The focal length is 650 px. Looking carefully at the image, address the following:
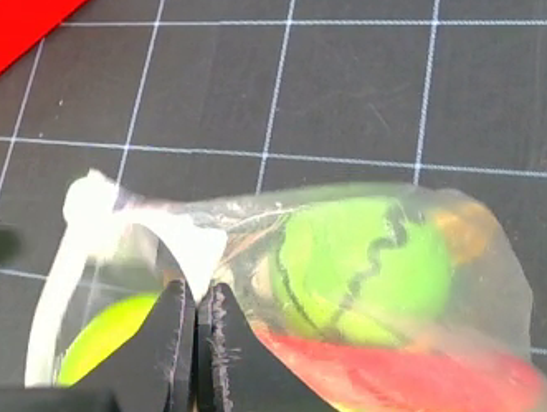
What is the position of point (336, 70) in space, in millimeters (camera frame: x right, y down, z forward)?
(44, -96, 471)

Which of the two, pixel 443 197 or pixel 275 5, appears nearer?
pixel 443 197

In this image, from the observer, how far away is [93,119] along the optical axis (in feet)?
1.65

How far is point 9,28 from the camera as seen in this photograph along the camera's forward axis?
1.633 feet

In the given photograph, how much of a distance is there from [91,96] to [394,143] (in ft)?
0.78

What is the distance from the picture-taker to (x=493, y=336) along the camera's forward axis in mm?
391

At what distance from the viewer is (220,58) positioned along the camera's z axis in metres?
0.49

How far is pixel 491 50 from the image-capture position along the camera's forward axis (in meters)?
0.45

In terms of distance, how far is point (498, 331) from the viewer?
1.286 ft

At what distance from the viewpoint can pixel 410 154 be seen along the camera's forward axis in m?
0.44

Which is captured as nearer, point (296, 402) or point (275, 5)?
point (296, 402)

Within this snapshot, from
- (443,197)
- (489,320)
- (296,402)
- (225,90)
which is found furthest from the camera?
(225,90)

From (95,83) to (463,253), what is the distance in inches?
12.09

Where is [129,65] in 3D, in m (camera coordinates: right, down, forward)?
(-0.115, -0.112, 0.510)

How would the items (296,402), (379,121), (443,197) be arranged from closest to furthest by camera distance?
1. (296,402)
2. (443,197)
3. (379,121)

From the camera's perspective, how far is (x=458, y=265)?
1.330 feet

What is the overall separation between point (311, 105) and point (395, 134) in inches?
2.49

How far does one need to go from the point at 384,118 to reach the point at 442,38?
7.0cm

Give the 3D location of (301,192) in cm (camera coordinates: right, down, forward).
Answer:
(1.8, -0.9, 44.5)

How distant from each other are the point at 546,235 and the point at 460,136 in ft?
0.27

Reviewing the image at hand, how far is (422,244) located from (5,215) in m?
0.31

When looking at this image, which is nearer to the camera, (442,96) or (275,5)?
(442,96)

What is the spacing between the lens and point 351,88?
1.520 ft
